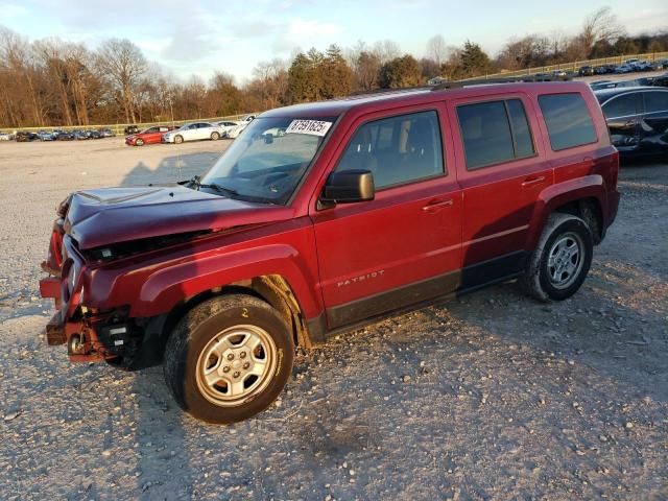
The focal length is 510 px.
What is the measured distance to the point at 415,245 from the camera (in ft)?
12.5

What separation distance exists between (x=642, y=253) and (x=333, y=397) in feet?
14.7

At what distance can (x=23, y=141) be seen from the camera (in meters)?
56.1

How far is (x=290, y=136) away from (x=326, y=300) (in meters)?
1.29

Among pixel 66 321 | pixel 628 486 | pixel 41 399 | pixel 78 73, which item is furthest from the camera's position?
pixel 78 73

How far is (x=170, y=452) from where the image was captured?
3.06 metres

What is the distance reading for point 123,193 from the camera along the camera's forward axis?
379 cm

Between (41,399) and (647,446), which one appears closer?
(647,446)

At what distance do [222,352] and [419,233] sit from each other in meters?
1.65

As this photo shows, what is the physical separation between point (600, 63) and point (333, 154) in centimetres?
8419

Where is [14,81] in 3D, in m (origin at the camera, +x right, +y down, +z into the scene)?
(-47.71, -25.14, 75.62)

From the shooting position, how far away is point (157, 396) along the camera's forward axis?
365cm

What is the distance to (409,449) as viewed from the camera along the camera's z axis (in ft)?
9.72

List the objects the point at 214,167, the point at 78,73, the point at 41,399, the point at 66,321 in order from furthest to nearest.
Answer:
the point at 78,73 > the point at 214,167 > the point at 41,399 > the point at 66,321

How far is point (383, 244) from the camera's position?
366 cm

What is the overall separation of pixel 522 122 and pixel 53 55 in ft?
306

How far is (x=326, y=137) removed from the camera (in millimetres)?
3537

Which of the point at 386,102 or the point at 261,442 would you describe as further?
the point at 386,102

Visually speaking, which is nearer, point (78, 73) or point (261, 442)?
point (261, 442)

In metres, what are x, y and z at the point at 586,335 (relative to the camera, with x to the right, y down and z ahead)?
(2.07, 0.70, 4.16)

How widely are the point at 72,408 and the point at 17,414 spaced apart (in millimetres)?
359

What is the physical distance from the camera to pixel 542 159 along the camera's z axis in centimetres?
440

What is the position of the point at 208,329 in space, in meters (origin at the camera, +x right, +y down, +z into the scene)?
(-0.76, 0.48, 3.07)
